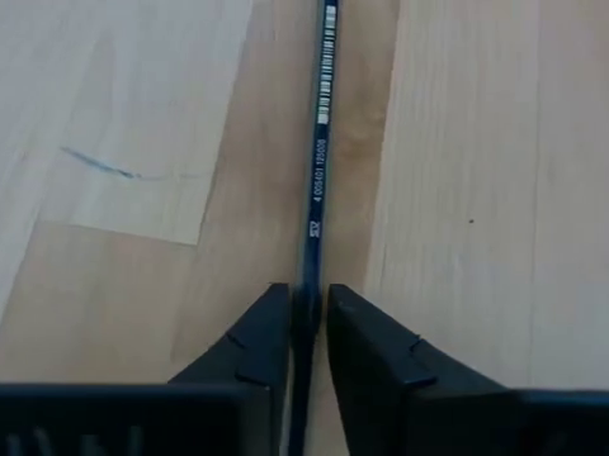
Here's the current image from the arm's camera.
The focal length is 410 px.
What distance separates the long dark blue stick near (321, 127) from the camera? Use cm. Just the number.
10.5

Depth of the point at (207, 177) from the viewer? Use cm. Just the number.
9.9

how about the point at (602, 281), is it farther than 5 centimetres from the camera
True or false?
True.

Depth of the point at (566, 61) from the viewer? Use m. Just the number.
0.116

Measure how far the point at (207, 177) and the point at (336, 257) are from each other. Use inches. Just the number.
1.4

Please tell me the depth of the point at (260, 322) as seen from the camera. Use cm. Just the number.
7.8

